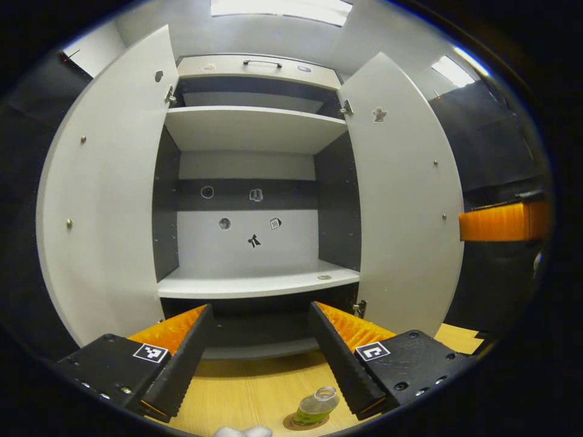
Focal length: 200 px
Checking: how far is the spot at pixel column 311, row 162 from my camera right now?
0.724 meters

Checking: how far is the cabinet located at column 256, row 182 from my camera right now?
0.645 meters

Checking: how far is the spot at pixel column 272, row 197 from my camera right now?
0.660 meters

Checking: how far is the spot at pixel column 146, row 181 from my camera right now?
0.269 meters

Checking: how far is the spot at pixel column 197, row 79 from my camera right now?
0.356 meters

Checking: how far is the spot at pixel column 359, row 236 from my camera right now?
0.478 meters

